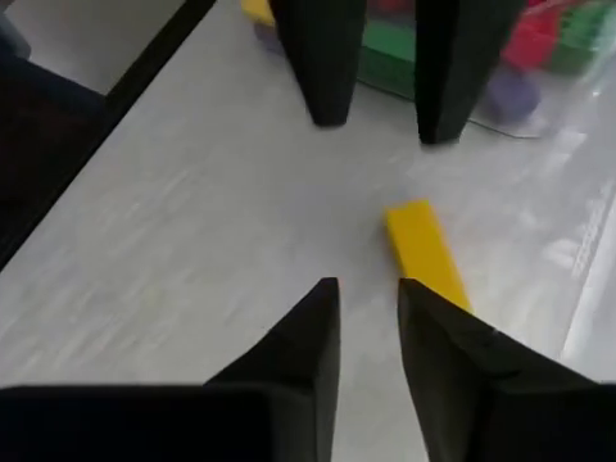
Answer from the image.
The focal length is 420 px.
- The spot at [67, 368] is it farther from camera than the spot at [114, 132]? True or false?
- False
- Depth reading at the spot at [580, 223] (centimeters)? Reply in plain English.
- As far as I can tell, the spot at [580, 223] is 21.4 centimeters from the camera.
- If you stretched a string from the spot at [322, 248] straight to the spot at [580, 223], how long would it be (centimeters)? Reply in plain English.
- The spot at [580, 223] lies at a distance from the spot at [322, 248] of about 13.8 centimeters.
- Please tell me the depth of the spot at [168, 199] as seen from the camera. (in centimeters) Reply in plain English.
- The image puts the spot at [168, 199] at a depth of 26.2 centimeters.
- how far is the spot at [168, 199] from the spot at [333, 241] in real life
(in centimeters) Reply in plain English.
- The direct distance between the spot at [333, 241] and the spot at [168, 199] works out to 10.7 centimeters.
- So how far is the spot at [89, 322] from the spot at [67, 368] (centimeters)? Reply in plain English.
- As the crow flies, the spot at [89, 322] to the spot at [67, 368] is 2.6 centimeters.
